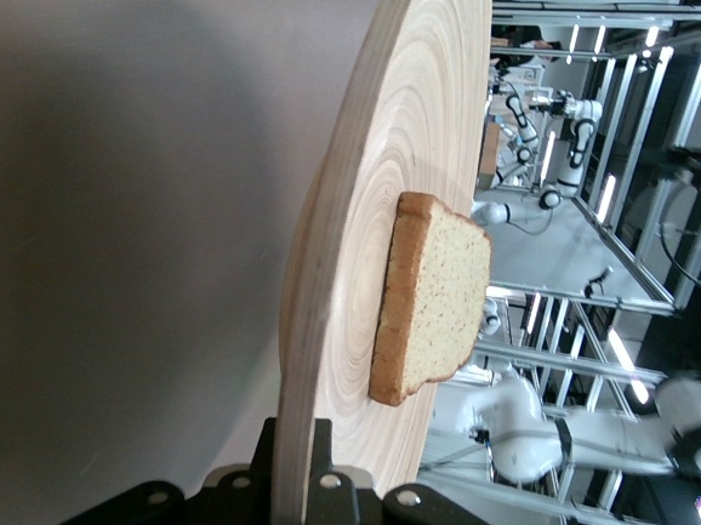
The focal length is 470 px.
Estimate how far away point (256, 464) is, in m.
0.128
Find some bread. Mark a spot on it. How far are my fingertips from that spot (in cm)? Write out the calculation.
Where the fingertips would meet: at (296, 445), depth ≈ 16.4 cm
Bread: at (437, 278), depth ≈ 26.1 cm
Ahead = object depth - fingertip depth = 26.1 - 16.4 = 9.7 cm
Right of the fingertips ≈ 7.2 cm
Down from the fingertips ≈ -5.7 cm
Straight-line distance = √(ahead² + right² + down²) = √(9.7² + 7.2² + (-5.7)²) = 13.4 cm
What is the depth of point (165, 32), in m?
0.233
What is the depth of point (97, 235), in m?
0.209
